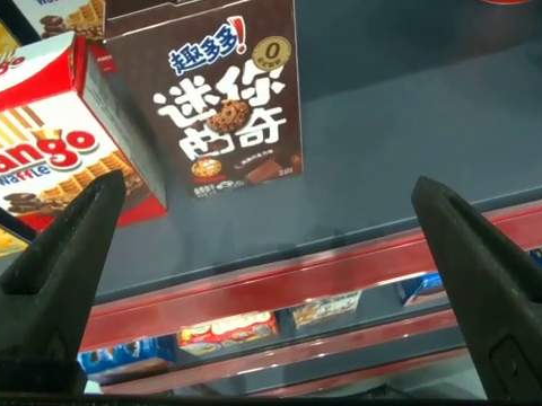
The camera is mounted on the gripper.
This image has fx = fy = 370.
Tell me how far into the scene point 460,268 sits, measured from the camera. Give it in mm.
103 mm.
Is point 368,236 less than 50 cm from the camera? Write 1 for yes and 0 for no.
1
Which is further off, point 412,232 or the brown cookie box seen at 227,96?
Point 412,232.
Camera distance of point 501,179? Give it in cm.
28 cm.
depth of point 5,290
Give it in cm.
8 cm.
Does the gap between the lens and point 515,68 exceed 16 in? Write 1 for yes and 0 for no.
0
